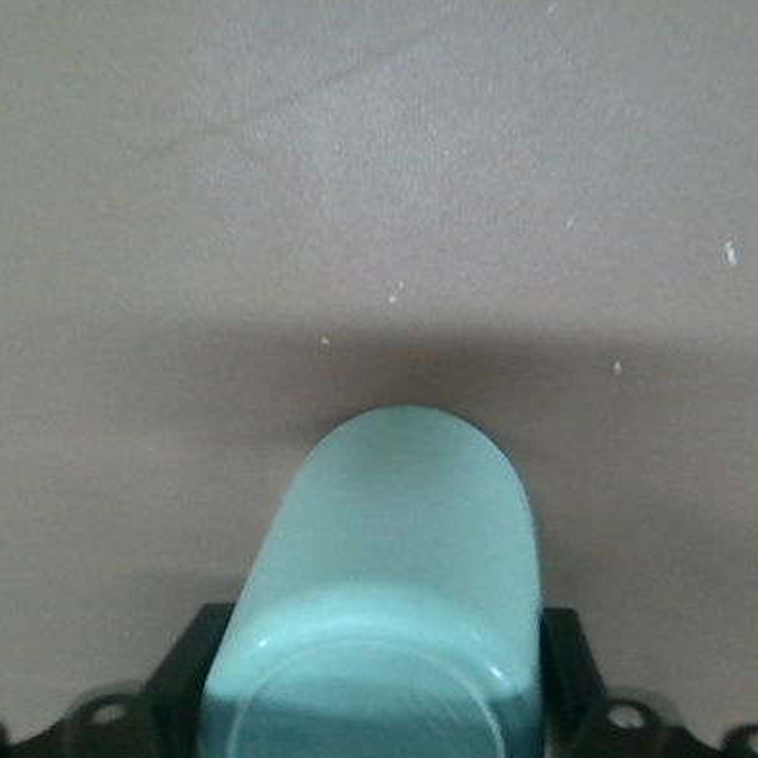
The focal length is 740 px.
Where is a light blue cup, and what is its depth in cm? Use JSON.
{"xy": [372, 705], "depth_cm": 11.5}
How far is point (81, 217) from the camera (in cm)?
18.4
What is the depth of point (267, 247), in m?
0.184
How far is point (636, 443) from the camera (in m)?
0.190
